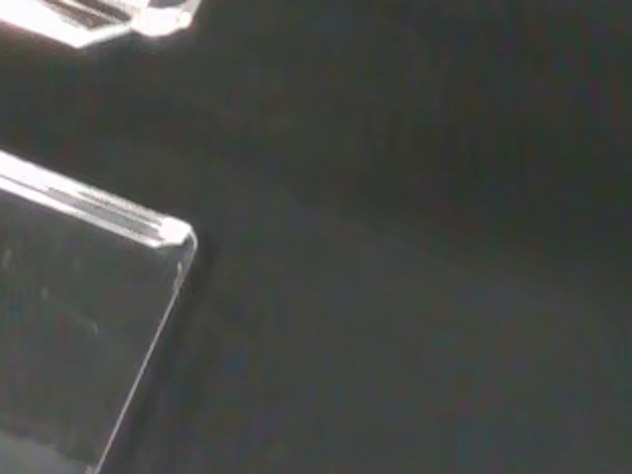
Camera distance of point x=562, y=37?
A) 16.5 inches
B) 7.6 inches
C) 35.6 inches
A)
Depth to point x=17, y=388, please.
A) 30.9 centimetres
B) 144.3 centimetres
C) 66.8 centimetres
A)
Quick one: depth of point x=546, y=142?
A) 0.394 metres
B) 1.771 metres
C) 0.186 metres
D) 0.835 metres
A)
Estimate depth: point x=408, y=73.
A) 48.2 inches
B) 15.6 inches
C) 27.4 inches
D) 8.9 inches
B)
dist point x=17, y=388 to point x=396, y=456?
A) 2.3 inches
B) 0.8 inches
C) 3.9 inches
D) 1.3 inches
C)
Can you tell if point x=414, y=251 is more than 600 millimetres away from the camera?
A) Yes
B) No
B)
